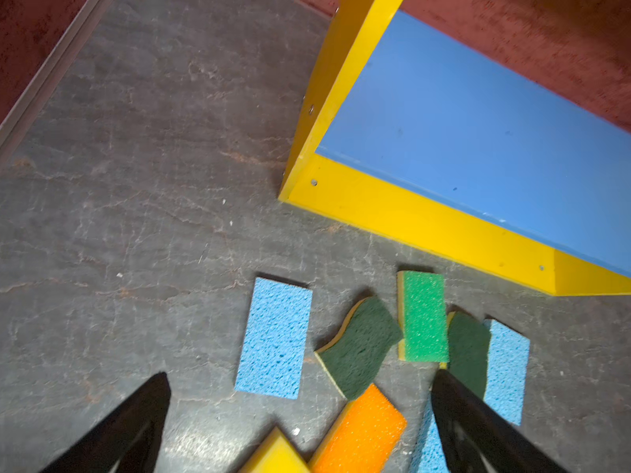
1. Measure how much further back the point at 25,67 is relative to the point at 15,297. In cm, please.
About 7.4 centimeters
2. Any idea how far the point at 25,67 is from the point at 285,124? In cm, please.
About 35.4 centimeters
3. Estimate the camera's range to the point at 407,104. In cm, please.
About 28.9 centimeters
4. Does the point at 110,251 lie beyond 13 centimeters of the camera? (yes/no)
Yes
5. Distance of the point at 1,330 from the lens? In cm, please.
About 25.1 centimeters
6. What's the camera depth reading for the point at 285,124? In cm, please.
About 40.2 centimeters
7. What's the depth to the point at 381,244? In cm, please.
About 41.2 centimeters
